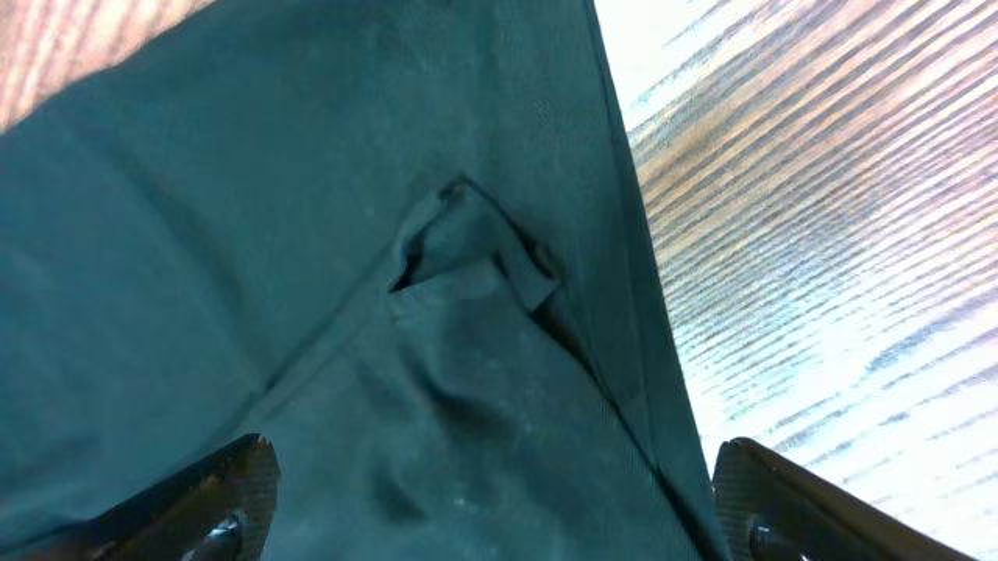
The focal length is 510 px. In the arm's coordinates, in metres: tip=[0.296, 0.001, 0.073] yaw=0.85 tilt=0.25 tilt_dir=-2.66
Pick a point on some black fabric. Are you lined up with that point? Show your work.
Black fabric: pixel (258, 287)
Going straight down, the gripper lands at: (551, 305)
Error right in the image ≈ -0.114 m
Error up in the image ≈ -0.005 m (measured in the arm's xy plane; from this camera angle, the point appears above the landing spot)
Image right, in the arm's axes = (cos(yaw), sin(yaw)) = (cos(0.85), sin(0.85)) = (0.660, 0.751)
Image up, in the arm's axes = (-sin(yaw), cos(yaw)) = (-0.751, 0.660)
Move = error right * image right + error up * image up = -0.114 * (0.660, 0.751) + (-0.005) * (-0.751, 0.660) = (-0.071, -0.089) m
Goal = tip + move = (0.296, 0.001) + (-0.071, -0.089) = (0.225, -0.088) m
Distance to move = sqrt((-0.071)^2 + (-0.089)^2) = 0.114 m
Lined up (within 0.02 m)? 0.114 >= 0.02, so no
